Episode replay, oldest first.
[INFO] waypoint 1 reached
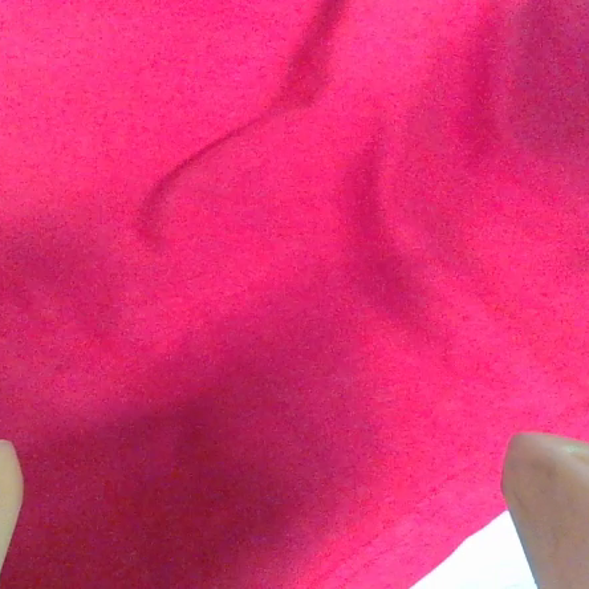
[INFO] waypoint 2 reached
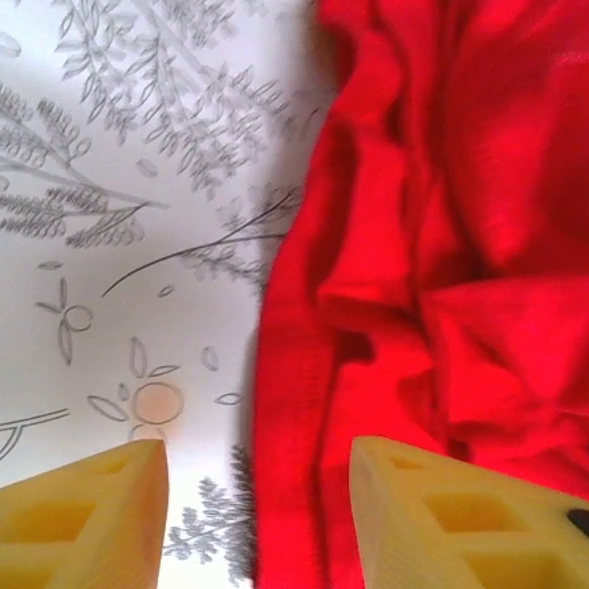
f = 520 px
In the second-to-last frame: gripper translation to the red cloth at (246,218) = 0 centimetres to the left, then 1 centimetre up, then 10 centimetres forward.
